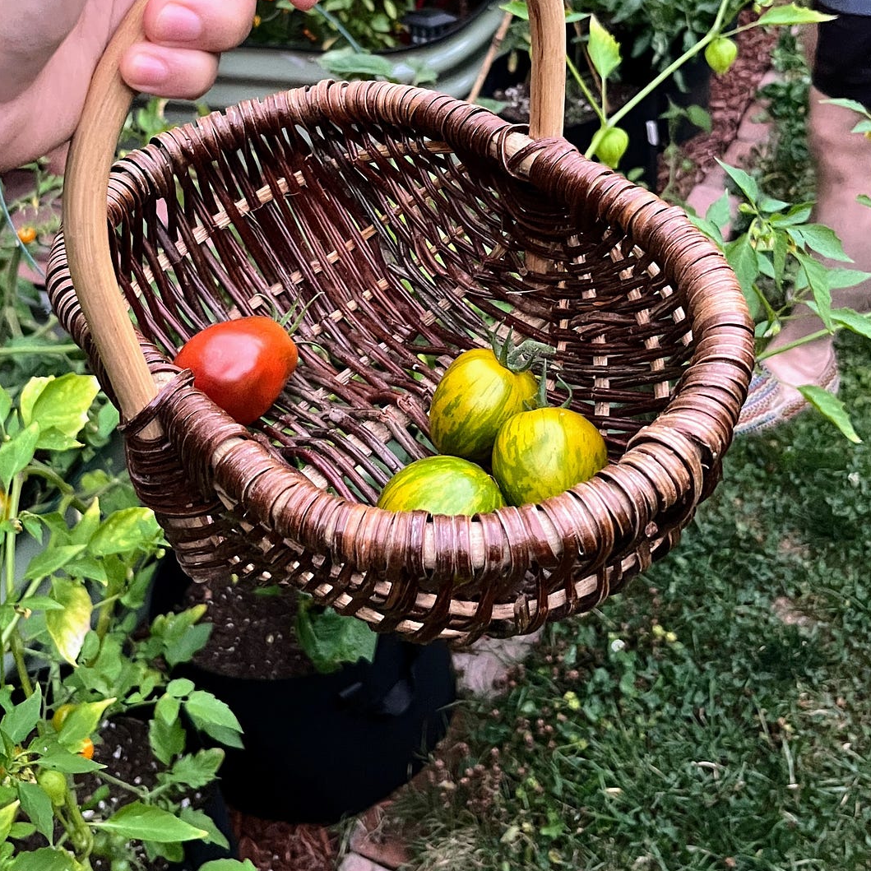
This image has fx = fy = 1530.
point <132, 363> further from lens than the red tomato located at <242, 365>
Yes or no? No
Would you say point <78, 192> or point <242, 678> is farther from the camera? Point <242, 678>
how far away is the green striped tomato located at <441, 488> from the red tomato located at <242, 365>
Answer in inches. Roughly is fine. 5 inches
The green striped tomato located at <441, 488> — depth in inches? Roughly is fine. 25 inches
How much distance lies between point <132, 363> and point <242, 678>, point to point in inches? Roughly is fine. 13 inches
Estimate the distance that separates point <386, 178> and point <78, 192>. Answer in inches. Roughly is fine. 10 inches
